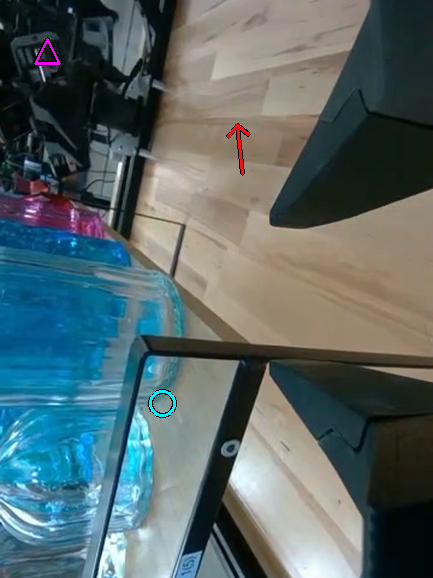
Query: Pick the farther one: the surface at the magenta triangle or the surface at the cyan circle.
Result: My answer is the surface at the magenta triangle.
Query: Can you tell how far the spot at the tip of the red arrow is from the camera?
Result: Maybe 0.431 meters.
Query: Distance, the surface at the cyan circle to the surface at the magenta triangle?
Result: I get 0.495 meters.
